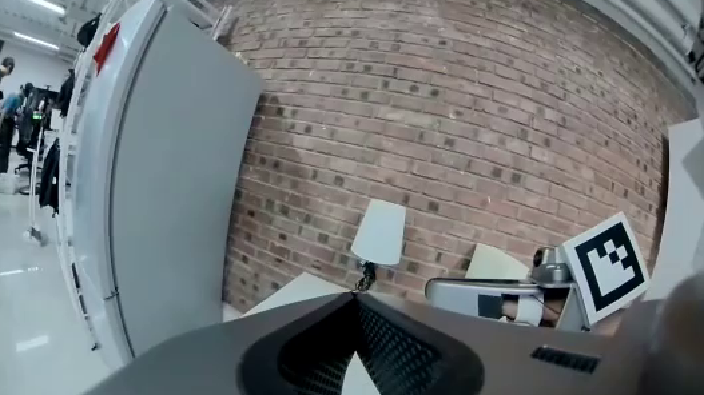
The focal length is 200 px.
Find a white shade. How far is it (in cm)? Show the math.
Position in the image: (378, 242)
Opposite edges: (373, 261), (392, 204)
Span in the image = √((392 − 373)² + (261 − 204)²) = 60 px
Physical span ≈ 17.4 cm
Distance from the camera = focal length × physical span ÷ span in the image = 200 × 17.4 ÷ 60 = 58.0 cm
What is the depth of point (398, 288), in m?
0.72
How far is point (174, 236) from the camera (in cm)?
54.3
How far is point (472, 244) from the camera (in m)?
0.67
